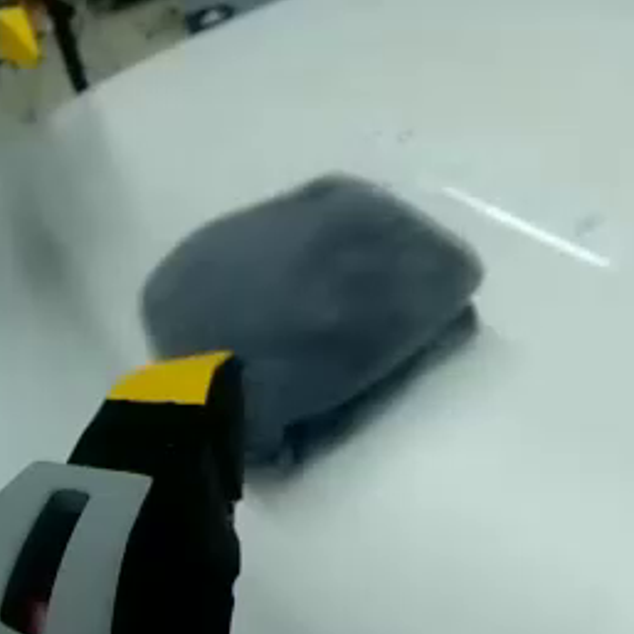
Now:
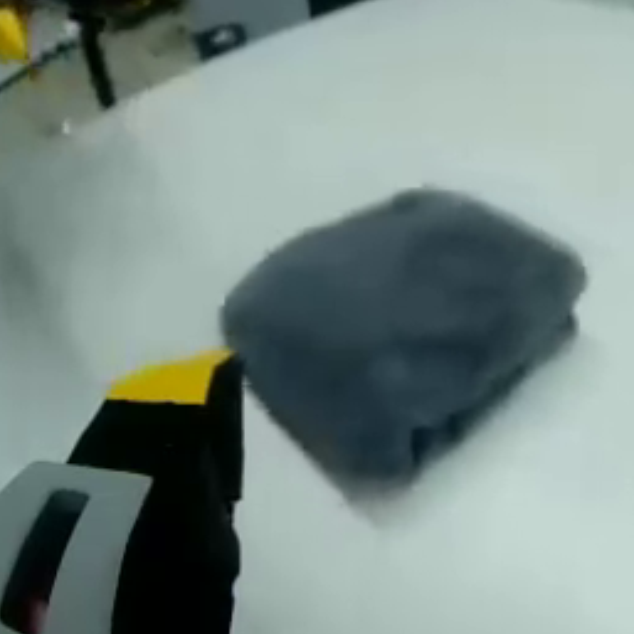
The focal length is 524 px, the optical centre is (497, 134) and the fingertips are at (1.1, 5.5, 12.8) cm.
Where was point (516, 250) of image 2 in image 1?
[410, 243]
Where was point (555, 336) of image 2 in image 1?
[452, 333]
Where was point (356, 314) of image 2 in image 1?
[252, 305]
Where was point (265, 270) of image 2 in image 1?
[178, 256]
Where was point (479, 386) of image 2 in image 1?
[360, 382]
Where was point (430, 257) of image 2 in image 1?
[328, 249]
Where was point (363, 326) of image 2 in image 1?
[257, 318]
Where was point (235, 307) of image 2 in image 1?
[152, 294]
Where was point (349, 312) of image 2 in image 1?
[241, 302]
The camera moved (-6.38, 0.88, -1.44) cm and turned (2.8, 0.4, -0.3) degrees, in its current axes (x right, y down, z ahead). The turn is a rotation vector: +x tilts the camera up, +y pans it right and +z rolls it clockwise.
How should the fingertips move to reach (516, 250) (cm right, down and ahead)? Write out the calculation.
Same point in image 1: (410, 243)
Lens distortion: small
Corrected for the turn = (410, 243) rotated by (-2.8, -0.4, 0.3) degrees = (405, 270)
Shift in x = 405 - 516 = -111 px
Pixels from centre = 405 - 497 = -92 px
Depth = (focal length * move right - pixels from centre * move ahead) / shift = (524 * (-6.38) - (-92) * (-1.44)) / (-111) = (-3343.12 - 132.48) / (-111) = -3475.6 / (-111) = 31.3 cm
Right of the camera ~ 1.2 cm
Down from the camera ~ 7.1 cm
From the fingertips = (right, down, depth) - fingertips = (1.2, 7.1, 31.3) - (1.1, 5.5, 12.8) = (0.1, 1.6, 18.5) cm
Between the fingers? no
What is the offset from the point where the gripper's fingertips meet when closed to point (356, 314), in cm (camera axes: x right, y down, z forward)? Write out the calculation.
Same point in image 1: (252, 305)
Lens distortion: too large to triangulate
Depth by eye ~ 26.6 cm
Right of the camera ~ -7.7 cm
Down from the camera ~ 9.8 cm
From the fingertips = (right, down, depth) - fingertips = (-7.7, 9.8, 26.6) - (1.1, 5.5, 12.8) = (-8.8, 4.3, 13.8) cm
Between the fingers? no
